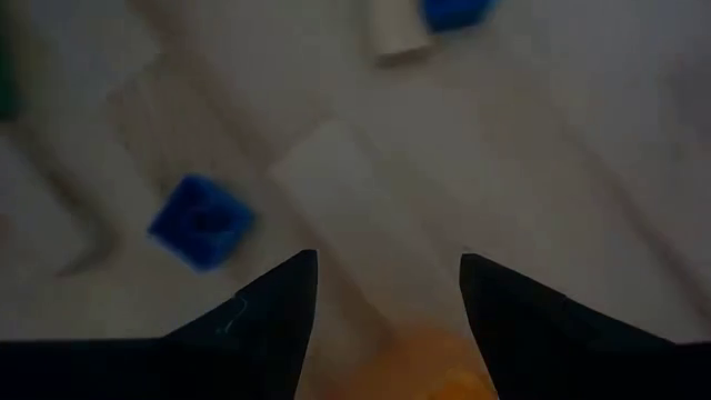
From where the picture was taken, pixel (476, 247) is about 182 millimeters away.
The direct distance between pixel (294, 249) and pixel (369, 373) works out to 71 millimeters.
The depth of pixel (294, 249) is 182 millimeters.
